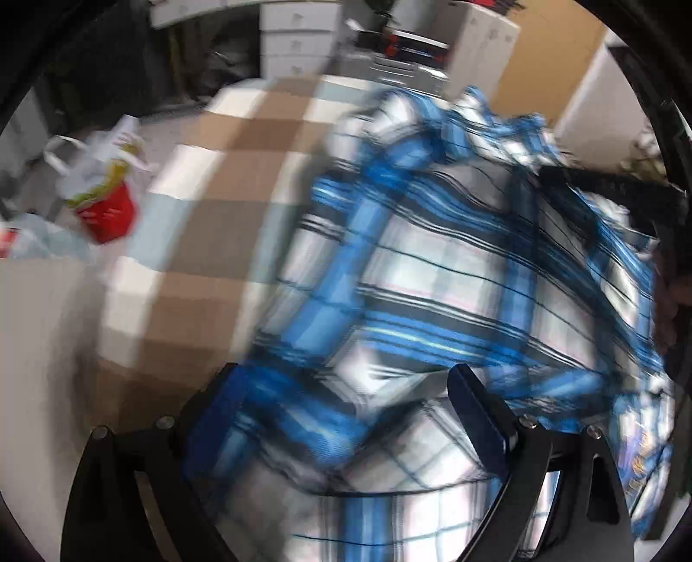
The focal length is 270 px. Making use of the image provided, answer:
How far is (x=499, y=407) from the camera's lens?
0.260ft

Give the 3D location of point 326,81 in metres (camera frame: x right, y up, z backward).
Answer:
(-0.025, 0.271, -0.255)

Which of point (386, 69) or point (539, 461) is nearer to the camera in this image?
point (539, 461)

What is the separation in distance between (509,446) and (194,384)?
14.9cm

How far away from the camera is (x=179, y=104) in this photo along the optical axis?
3.115ft

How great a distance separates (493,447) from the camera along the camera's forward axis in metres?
0.069

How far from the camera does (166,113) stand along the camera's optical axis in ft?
2.982

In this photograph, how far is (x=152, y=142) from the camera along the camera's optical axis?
31.05 inches

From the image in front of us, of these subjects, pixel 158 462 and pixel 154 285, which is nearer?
pixel 158 462

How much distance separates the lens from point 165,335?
13.0 cm

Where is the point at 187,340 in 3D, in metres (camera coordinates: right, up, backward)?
(-0.092, -0.026, -0.132)

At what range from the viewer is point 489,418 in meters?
0.075

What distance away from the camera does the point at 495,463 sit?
0.066m

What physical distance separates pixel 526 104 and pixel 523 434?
7.046 ft

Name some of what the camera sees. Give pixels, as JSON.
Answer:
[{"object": "checked cover", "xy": [207, 241]}, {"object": "shirt", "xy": [432, 276]}]

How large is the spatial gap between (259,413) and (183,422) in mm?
51

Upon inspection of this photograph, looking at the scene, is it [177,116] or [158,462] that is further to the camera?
[177,116]

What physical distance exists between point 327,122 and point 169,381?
25.2cm
